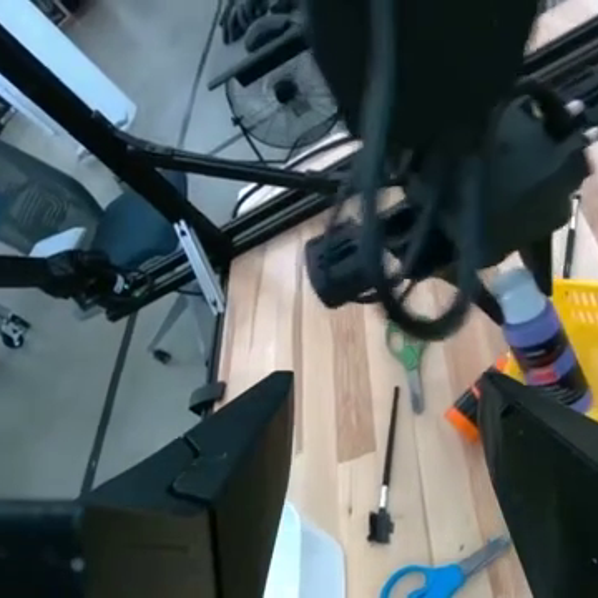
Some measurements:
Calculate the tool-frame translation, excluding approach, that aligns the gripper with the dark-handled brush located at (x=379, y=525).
Go 2.7 centimeters right and 30.2 centimeters down.
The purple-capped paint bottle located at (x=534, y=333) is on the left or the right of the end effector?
That's right.
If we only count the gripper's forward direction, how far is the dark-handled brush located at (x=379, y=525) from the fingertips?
It's 28.5 centimeters.
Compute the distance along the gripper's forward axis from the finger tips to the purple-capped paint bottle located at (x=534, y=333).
About 18.2 centimeters.
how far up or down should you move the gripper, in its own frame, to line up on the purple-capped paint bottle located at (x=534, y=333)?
The gripper should go 6.8 centimeters down.
